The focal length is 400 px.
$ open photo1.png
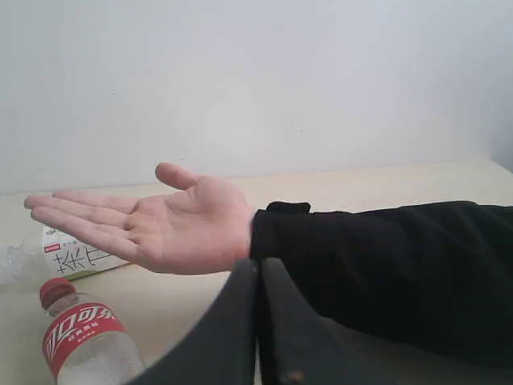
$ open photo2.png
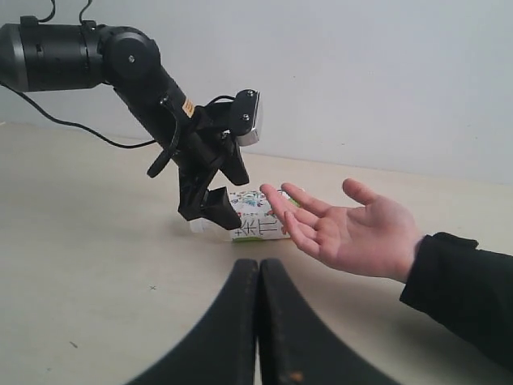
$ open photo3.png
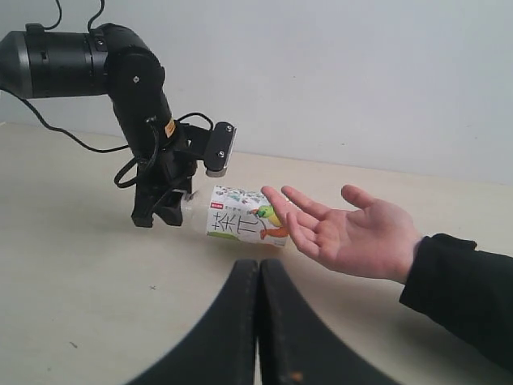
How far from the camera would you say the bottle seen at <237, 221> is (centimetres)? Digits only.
50.0

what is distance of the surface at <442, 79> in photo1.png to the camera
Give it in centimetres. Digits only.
65.8

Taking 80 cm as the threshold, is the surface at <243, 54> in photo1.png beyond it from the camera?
No.

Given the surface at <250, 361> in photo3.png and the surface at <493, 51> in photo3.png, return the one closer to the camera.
surface at <250, 361> in photo3.png

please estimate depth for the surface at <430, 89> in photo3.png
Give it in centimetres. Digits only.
62.8

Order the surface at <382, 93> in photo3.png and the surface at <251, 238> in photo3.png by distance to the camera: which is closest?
surface at <251, 238> in photo3.png

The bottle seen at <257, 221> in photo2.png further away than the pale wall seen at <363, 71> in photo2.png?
No.

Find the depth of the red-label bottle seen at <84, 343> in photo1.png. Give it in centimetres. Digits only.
31.4

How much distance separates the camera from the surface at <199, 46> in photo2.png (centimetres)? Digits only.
70.9

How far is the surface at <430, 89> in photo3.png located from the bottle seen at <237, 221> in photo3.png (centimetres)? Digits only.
38.0

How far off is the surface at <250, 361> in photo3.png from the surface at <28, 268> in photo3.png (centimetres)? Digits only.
57.7

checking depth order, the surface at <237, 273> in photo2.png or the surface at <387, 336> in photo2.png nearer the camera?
surface at <237, 273> in photo2.png

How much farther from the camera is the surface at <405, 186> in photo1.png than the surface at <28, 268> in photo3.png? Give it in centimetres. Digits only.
11.3

